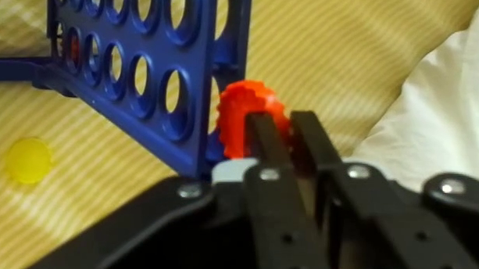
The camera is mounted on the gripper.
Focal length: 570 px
**For someone behind the camera facing the same way, is the yellow circle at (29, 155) on their left-hand side?
[A] no [B] yes**
B

**Is there more horizontal room between the yellow circle and the right edge of the photo than between it and the left edge?
[A] no [B] yes**
B

